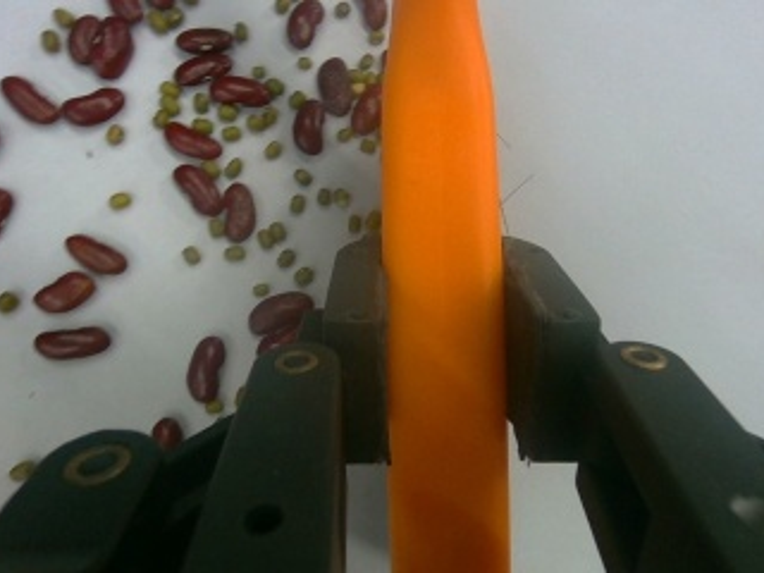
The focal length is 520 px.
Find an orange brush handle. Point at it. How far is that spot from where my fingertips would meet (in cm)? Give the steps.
Where the fingertips would meet: pixel (441, 316), depth ≈ 11.2 cm
Orange brush handle: pixel (445, 297), depth ≈ 8.1 cm
Ahead = object depth − fingertip depth = 8.1 − 11.2 = -3.1 cm
Right of the fingertips ≈ -0.2 cm
Down from the fingertips ≈ -0.5 cm
Distance = √(ahead² + right² + down²) = √((-3.1)² + (-0.2)² + (-0.5)²) = 3.1 cm
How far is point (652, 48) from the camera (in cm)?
19.7
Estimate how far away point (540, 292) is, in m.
0.080
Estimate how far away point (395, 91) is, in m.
0.084
